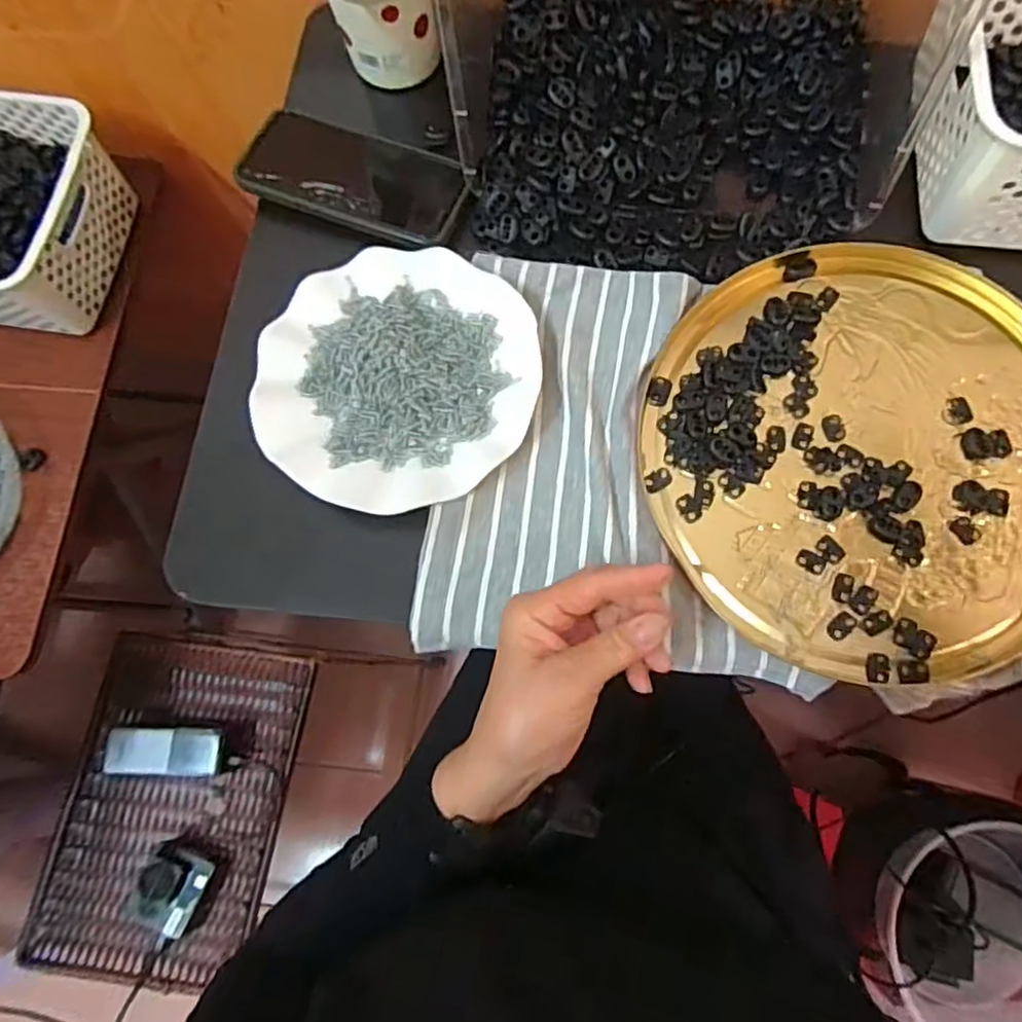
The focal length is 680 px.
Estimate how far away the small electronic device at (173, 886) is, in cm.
73.6
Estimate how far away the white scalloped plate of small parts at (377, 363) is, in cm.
45.6
